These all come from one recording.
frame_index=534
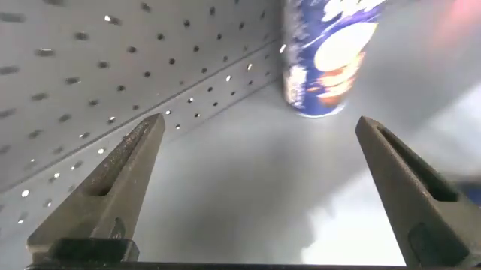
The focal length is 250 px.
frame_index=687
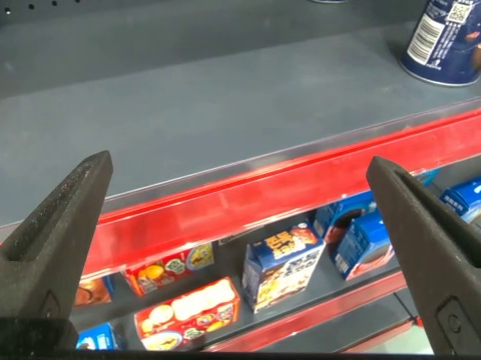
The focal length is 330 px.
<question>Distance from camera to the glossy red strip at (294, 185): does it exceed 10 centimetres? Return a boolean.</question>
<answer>True</answer>
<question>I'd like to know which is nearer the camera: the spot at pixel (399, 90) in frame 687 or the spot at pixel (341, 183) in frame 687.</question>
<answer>The spot at pixel (341, 183) in frame 687.</answer>
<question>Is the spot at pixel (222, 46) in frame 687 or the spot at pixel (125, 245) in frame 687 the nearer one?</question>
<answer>The spot at pixel (125, 245) in frame 687.</answer>
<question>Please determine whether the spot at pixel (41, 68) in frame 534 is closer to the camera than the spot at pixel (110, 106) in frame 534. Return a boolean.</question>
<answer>True</answer>
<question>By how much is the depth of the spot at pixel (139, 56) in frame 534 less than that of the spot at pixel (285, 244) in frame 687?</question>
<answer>27.7 centimetres.</answer>
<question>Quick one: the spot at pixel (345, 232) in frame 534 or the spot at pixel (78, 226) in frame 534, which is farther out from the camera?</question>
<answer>The spot at pixel (345, 232) in frame 534.</answer>
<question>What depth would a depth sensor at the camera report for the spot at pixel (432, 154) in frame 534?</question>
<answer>24.4 centimetres.</answer>
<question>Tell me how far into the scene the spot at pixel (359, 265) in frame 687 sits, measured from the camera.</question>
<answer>58.0 centimetres.</answer>
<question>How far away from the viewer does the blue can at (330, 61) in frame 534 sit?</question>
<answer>21.2 centimetres.</answer>
